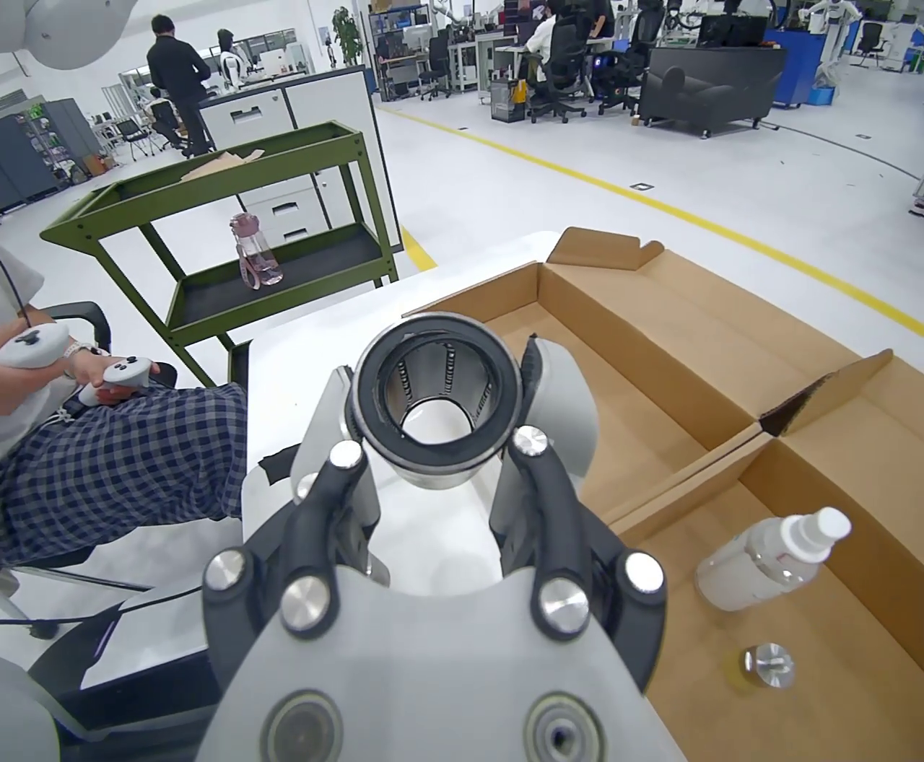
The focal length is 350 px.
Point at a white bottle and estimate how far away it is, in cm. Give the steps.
Location: (764, 563)
Opposite edges: (759, 522), (790, 592)
Apparent size = √((790 - 759)² + (592 - 522)²) = 77 px
Physical size ≈ 4.2 cm
Depth = focal length · physical size / apparent size = 350 · 4.2 / 77 = 19.1 cm
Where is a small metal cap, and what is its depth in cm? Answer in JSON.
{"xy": [769, 663], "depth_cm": 18.0}
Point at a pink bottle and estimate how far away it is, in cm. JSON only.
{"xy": [256, 252], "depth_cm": 103.4}
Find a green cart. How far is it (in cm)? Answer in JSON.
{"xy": [215, 288], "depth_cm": 110.8}
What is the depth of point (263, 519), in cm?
28.0
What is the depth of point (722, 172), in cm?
221.1
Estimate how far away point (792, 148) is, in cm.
240.8
